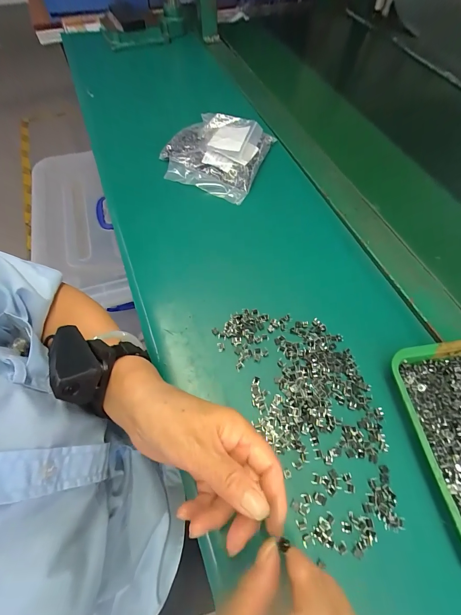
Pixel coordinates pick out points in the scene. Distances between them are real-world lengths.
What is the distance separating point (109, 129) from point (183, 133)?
65.8cm

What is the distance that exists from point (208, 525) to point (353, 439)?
5.83 inches

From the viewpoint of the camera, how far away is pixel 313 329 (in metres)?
0.324

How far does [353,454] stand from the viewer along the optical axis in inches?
10.44

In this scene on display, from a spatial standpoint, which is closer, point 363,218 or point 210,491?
point 210,491

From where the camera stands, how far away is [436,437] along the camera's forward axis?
0.259 meters

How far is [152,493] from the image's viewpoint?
38.0 centimetres

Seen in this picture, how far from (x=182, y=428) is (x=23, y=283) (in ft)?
0.625

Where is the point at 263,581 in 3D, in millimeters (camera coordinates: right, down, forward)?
(19, 156, 165)

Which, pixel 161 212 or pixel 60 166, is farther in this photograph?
pixel 161 212

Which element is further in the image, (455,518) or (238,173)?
(238,173)

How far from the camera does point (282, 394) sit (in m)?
0.287

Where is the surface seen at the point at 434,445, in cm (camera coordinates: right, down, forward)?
(17.9, 12.1, 25.5)

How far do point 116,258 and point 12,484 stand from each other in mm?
696

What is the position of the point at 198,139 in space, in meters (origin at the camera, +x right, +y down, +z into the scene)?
(-0.049, -0.258, 0.446)

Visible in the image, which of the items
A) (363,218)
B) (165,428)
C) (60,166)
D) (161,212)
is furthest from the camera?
(161,212)

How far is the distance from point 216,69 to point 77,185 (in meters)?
0.558

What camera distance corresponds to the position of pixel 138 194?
1117 millimetres

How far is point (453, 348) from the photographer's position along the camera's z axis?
293 mm

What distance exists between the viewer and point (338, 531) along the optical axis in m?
0.235

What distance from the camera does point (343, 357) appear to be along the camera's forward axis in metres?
0.309

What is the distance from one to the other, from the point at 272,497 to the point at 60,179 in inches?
40.61

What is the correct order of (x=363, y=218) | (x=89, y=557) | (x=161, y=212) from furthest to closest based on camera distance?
1. (x=161, y=212)
2. (x=363, y=218)
3. (x=89, y=557)
